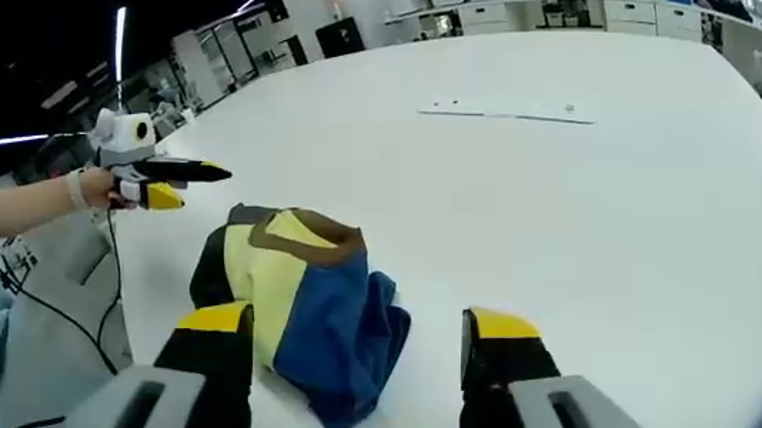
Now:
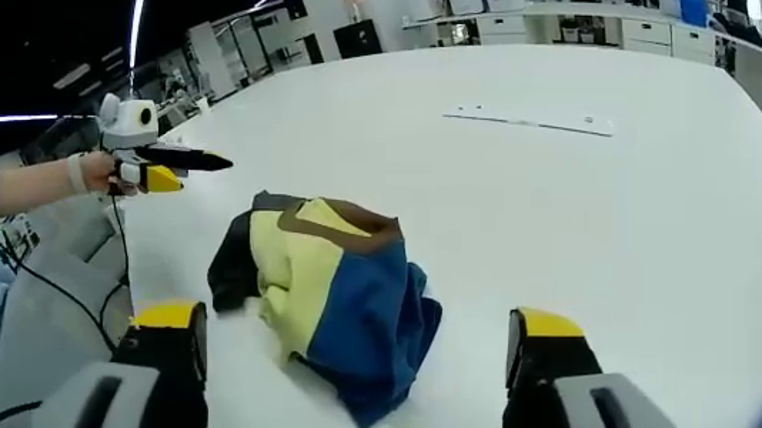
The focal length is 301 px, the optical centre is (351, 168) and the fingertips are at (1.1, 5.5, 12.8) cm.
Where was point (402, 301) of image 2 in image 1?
[361, 313]
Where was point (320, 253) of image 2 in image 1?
[282, 268]
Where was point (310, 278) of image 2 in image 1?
[272, 294]
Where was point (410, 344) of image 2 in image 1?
[376, 356]
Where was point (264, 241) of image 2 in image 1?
[236, 257]
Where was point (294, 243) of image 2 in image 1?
[257, 259]
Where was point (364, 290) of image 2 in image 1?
[326, 303]
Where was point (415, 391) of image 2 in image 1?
[385, 400]
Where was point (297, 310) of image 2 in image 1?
[261, 326]
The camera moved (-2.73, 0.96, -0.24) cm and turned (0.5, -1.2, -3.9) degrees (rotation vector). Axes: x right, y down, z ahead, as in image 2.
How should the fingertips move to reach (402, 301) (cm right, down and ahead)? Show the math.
In image 1: (361, 313)
Lens distortion: too large to triangulate
Depth by eye ≈ 17.3 cm
Right of the camera ≈ 3.2 cm
Down from the camera ≈ 8.3 cm
From the fingertips = (right, down, depth) - fingertips = (3.2, 8.3, 17.3) - (1.1, 5.5, 12.8) = (2.1, 2.8, 4.5) cm
Would closing now pinch that exact spot? no
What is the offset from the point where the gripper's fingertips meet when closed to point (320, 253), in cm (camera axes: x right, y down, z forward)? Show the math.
In image 1: (282, 268)
Lens distortion: too large to triangulate
Depth by eye ≈ 20.7 cm
Right of the camera ≈ -2.2 cm
Down from the camera ≈ 6.0 cm
From the fingertips = (right, down, depth) - fingertips = (-2.2, 6.0, 20.7) - (1.1, 5.5, 12.8) = (-3.3, 0.5, 7.9) cm
Would closing now pinch that exact spot? no
